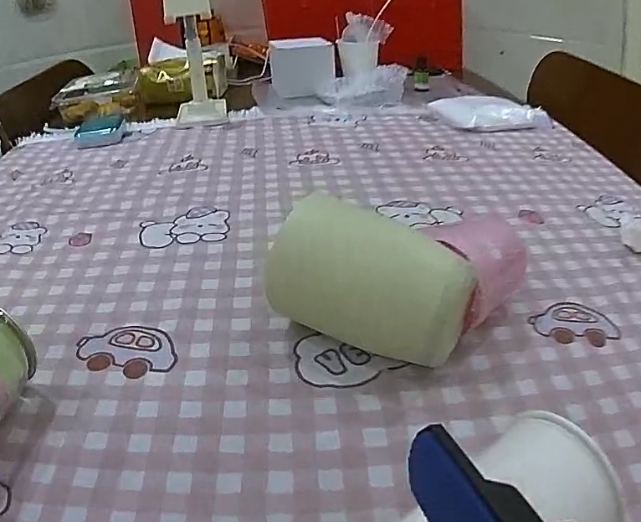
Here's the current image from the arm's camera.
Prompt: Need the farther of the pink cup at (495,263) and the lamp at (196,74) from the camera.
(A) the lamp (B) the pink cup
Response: (A)

